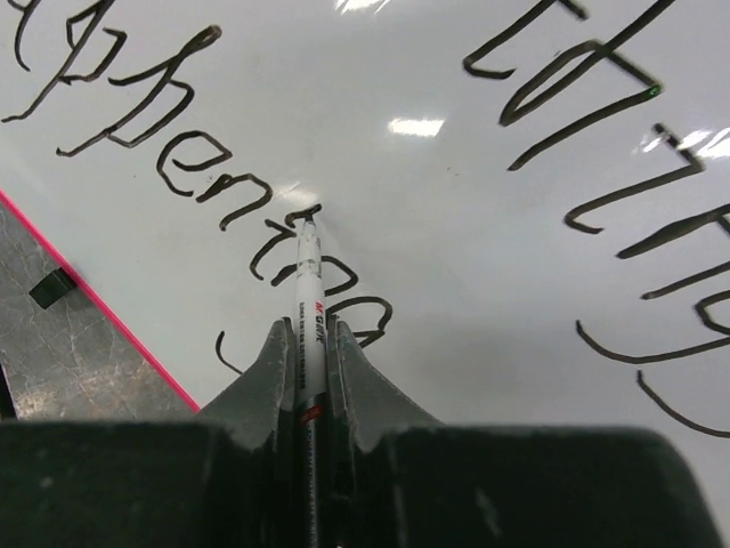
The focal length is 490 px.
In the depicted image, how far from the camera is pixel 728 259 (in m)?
0.160

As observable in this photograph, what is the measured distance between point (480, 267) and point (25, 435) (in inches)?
6.54

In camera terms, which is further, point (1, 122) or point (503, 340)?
point (1, 122)

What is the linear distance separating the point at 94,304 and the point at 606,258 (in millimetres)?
262

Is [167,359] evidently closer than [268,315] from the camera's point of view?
No

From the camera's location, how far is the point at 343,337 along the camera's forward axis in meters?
0.120

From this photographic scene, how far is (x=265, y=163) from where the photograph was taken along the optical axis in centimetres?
19.1

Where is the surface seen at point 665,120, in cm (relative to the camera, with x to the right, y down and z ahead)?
(8.6, -4.4, 14.9)

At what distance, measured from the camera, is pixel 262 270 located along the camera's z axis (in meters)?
0.213

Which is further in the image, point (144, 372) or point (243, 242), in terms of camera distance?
point (144, 372)

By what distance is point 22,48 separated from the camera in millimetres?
199

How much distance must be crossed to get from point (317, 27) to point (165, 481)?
0.536 ft

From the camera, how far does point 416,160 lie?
6.84 inches

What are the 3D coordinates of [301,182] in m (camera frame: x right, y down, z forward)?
(-0.025, -0.035, 0.190)

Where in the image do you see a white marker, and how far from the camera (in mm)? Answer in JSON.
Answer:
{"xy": [308, 297], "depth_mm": 149}

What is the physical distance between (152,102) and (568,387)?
199 millimetres

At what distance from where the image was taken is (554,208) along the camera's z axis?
0.550 ft

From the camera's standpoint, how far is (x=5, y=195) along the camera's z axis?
0.240m
